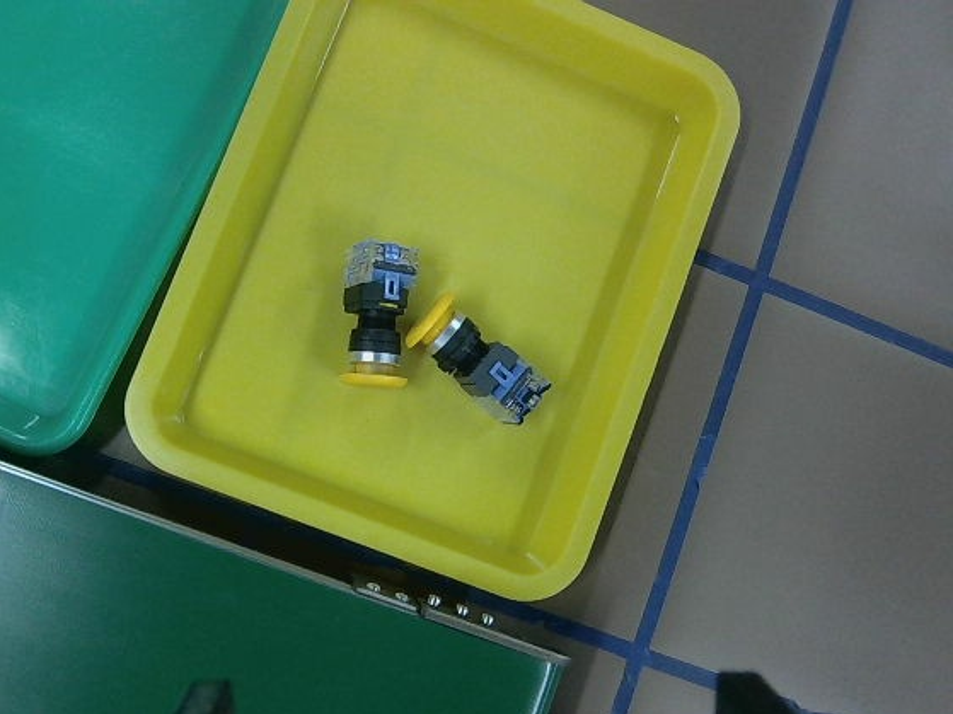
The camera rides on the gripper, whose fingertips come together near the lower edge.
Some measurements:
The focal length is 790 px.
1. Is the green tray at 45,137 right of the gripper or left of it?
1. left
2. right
1. left
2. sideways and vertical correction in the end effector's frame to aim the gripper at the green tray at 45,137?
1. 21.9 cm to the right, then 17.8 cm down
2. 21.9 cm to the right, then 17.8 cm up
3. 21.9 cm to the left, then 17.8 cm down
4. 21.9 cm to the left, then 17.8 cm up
4. 21.9 cm to the left, then 17.8 cm up
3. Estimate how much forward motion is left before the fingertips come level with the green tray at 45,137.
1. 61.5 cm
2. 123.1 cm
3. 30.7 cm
3. 30.7 cm
